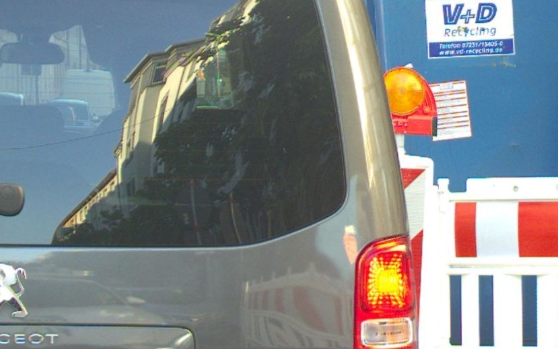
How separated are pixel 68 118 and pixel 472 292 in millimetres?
7224

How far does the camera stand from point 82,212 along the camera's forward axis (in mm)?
4747

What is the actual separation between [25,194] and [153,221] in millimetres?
266

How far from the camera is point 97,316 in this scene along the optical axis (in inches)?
186

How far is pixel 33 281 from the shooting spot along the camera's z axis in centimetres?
471

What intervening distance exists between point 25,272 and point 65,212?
15cm

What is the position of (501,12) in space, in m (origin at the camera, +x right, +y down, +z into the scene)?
(1.13, -0.82, 11.67)

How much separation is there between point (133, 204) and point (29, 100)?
0.30 m

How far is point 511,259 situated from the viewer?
10408 mm

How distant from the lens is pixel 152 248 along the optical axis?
15.7ft

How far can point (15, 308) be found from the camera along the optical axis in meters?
4.68

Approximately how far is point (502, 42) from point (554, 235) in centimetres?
162

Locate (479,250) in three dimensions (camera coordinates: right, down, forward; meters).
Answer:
(0.90, 0.33, 10.29)

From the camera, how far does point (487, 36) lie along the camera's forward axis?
11698 millimetres

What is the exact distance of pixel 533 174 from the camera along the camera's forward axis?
458 inches

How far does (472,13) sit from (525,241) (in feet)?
5.68

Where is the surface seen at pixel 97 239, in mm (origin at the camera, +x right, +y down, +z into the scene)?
(-372, 132, 4744)

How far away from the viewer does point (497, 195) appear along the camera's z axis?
10.0 m
